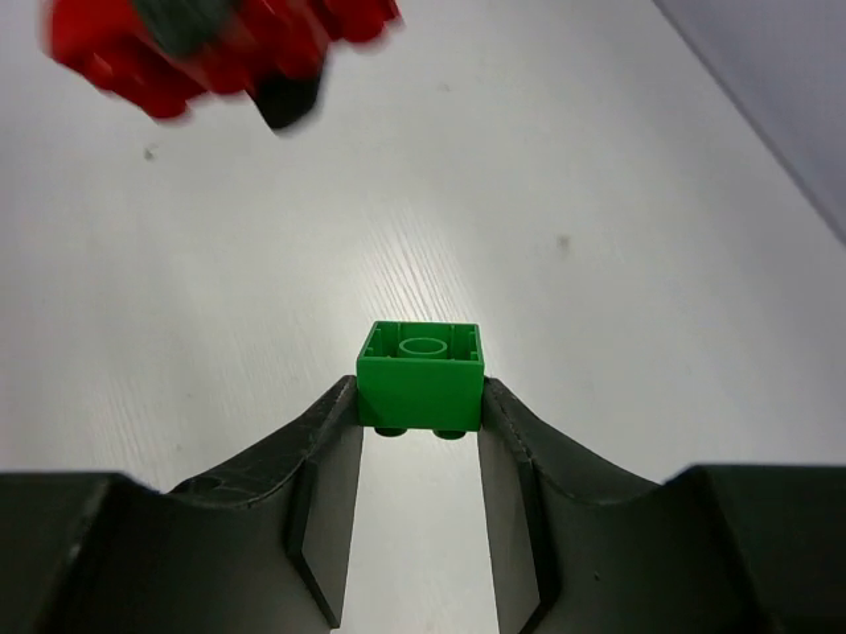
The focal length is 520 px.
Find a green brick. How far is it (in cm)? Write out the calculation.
Location: (421, 370)
Edges: (356, 377), (482, 381)
Size in pixels = √((482 − 356)² + (381 − 377)²) = 126 px
Real size ≈ 3.1 cm
Distance from the camera = focal length × real size ÷ size in pixels = 520 × 3.1 ÷ 126 = 12.8 cm
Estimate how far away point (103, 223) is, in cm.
39.9
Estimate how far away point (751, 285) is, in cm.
44.6
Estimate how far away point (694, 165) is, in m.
0.49
